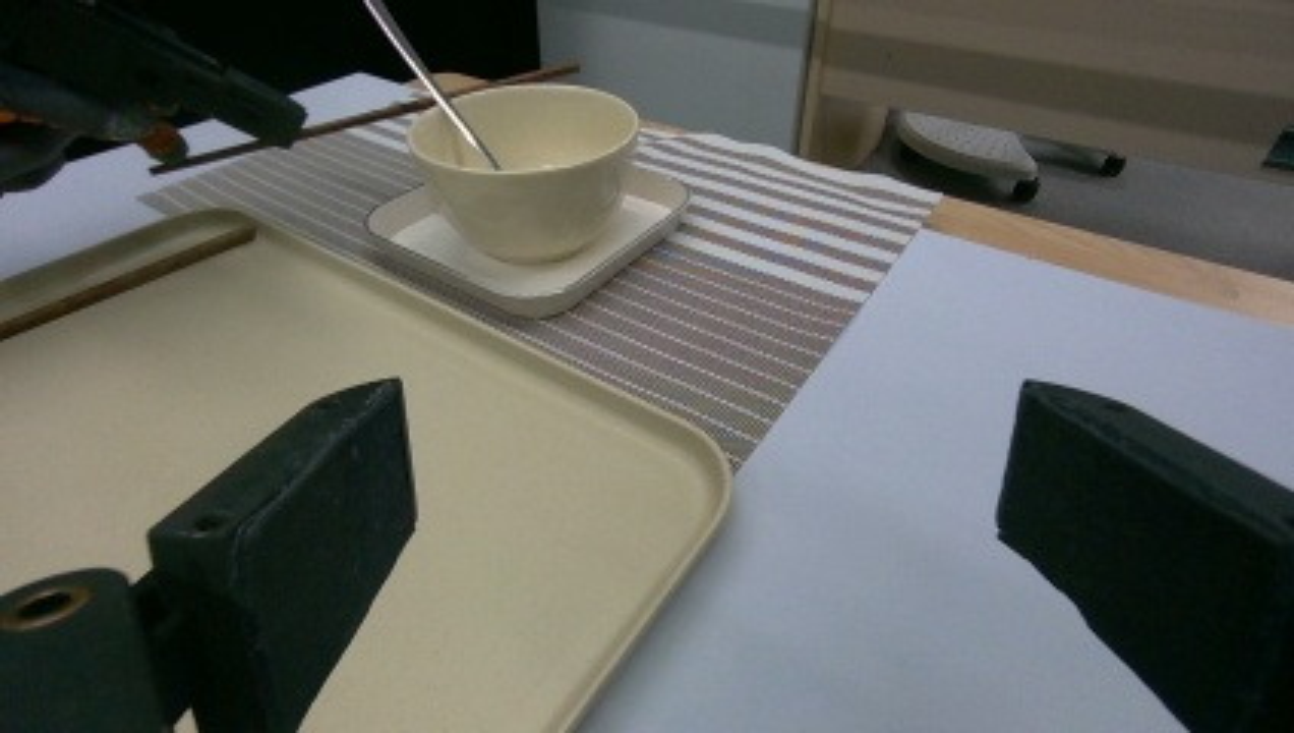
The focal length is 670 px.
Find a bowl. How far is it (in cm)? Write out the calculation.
Location: (532, 209)
Endpoints: (422, 174), (627, 174)
Size in pixels = 627 - 422 = 205 px
Real size ≈ 10.0 cm
Depth = focal length × real size / size in pixels = 670 × 10.0 / 205 = 32.7 cm
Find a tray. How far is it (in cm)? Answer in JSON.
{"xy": [572, 481], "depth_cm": 25.0}
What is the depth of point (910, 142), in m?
1.754
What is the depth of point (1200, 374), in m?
0.295
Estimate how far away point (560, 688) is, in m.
0.192
